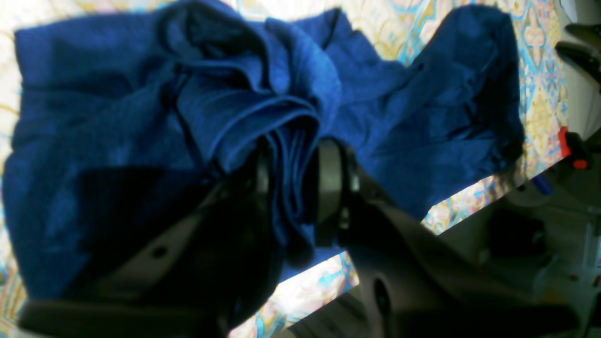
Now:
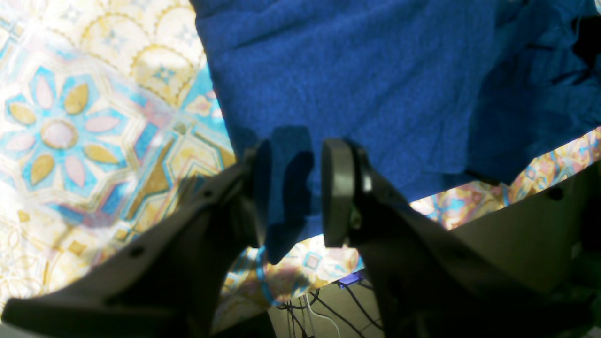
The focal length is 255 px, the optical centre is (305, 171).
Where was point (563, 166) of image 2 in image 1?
[458, 211]
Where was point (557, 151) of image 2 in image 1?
[452, 197]
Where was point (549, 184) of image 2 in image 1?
[445, 228]
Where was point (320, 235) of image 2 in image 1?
hidden
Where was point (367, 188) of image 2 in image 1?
on the gripper
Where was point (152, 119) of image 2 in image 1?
out of view
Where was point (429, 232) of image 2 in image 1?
on the gripper
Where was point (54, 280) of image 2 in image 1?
out of view
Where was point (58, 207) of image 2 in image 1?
out of view
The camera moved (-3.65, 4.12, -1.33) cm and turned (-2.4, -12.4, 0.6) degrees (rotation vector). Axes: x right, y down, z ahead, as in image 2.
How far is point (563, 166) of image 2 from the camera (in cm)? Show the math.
Match in image 1: (458, 211)
Lens distortion: small
With the camera's turn undone = (458, 211) rotated by (2.4, 12.4, -0.6) degrees = (545, 204)
Parallax in y = 204 − 166 = 38 px
Pixels from centre = 204 − 171 = 33 px
Depth = (focal length × move down − pixels from centre × move ahead) / parallax = (255 × 4.12 − 33 × (-1.33)) / 38 = (1050.6 − (-43.89)) / 38 = 1094.49 / 38 = 28.8 cm
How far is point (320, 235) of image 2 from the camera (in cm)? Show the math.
Match in image 1: hidden, so can't triangulate
Estimated depth ≈ 20.2 cm
